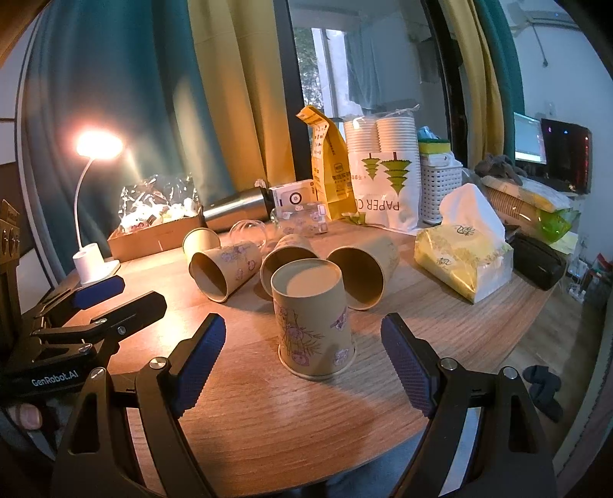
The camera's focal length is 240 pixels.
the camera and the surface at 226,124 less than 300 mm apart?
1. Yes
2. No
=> 2. No
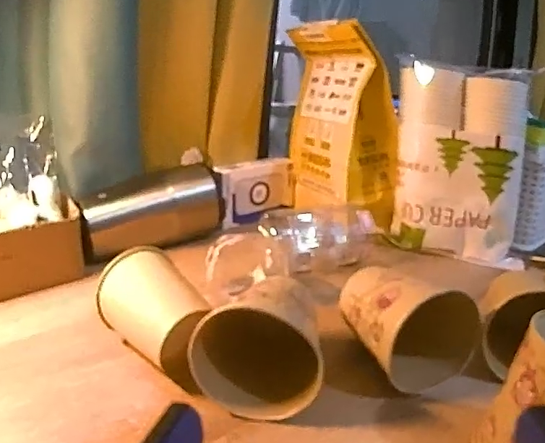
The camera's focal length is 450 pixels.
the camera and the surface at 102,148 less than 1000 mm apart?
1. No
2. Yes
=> 2. Yes
